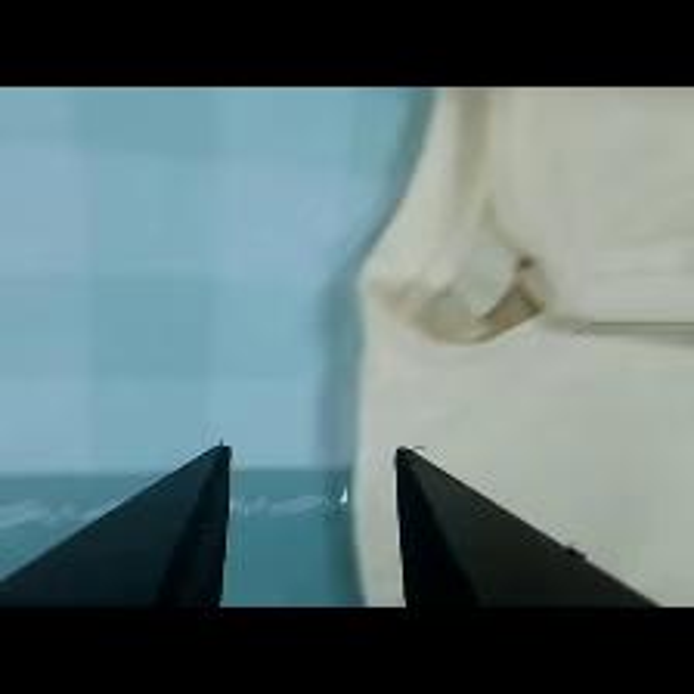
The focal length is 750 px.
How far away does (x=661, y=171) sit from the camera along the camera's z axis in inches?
10.63

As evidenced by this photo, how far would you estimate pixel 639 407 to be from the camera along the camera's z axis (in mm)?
324

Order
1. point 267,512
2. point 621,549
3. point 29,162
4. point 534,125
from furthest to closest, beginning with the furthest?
point 621,549, point 267,512, point 534,125, point 29,162

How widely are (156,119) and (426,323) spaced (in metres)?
0.117

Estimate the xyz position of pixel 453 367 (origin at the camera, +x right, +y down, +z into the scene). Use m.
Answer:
(0.050, 0.003, 0.283)

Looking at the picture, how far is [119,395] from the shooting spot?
9.70 inches

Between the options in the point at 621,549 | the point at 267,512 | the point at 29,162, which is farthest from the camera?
the point at 621,549

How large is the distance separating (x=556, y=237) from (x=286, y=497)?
0.141 m

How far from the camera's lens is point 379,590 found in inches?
13.02

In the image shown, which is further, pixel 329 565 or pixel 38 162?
pixel 329 565

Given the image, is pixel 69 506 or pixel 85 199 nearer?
pixel 85 199

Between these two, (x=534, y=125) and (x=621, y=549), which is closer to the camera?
(x=534, y=125)

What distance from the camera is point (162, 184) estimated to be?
21.9 cm

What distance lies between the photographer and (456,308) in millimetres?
271

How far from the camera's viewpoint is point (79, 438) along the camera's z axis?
250 mm

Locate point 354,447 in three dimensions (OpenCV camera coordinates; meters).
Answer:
(0.012, 0.034, 0.288)

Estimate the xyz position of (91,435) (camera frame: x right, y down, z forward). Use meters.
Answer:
(-0.078, 0.026, 0.251)

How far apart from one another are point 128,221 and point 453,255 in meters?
0.111

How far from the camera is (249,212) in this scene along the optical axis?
23.1 cm

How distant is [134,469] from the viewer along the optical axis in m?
0.263

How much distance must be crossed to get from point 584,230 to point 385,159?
0.085 m

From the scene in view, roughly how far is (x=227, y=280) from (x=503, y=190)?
0.099 m

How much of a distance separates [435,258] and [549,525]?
155 mm
